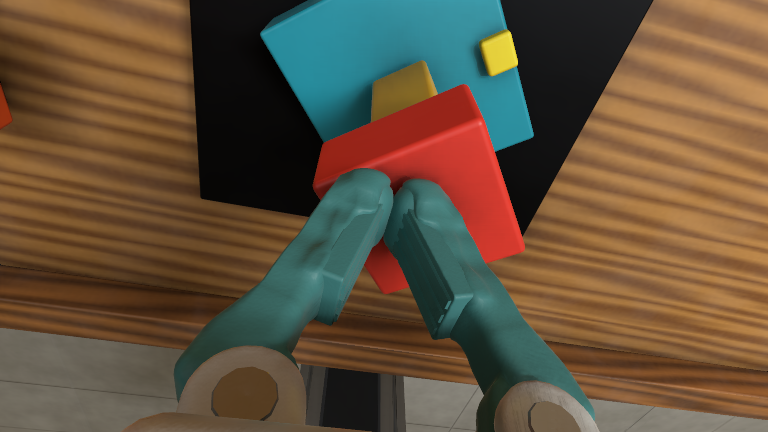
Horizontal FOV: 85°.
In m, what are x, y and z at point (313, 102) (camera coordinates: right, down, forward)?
(-0.037, -0.060, 0.220)

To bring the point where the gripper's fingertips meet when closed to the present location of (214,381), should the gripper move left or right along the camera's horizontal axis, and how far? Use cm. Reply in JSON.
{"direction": "left", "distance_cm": 2.6}

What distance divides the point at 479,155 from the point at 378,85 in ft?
0.33

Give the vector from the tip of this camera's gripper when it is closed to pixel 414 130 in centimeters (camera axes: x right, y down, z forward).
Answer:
(0.8, -2.0, -0.4)

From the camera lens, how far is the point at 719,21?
0.24 meters

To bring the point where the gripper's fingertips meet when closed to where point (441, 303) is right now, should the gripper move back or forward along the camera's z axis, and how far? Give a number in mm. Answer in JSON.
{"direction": "back", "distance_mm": 29}

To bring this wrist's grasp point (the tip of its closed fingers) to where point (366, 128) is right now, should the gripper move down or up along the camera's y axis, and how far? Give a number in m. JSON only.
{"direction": "up", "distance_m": 0.024}

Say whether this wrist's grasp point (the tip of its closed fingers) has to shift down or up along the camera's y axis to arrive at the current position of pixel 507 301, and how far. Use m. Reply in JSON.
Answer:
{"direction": "down", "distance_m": 0.023}

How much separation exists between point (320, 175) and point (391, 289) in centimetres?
4.9

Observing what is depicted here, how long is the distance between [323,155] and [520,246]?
0.07 m

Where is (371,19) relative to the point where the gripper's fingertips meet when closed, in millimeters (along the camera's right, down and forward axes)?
(-7, -88, 73)

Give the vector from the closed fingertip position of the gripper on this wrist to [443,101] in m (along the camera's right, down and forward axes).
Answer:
(0.017, -0.030, 0.002)

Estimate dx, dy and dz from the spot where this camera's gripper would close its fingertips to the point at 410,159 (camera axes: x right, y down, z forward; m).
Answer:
(0.006, -0.012, -0.008)

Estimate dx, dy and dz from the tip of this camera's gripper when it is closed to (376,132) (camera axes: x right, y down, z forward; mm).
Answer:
(-3, -22, 6)

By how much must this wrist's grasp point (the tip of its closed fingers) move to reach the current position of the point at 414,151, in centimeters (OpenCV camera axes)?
(0.7, -1.4, -0.9)

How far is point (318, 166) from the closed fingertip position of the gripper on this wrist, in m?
0.03

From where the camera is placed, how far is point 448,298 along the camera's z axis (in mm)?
90

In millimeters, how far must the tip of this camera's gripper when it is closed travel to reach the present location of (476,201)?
26

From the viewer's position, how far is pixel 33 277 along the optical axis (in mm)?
349

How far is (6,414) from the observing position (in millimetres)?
2034
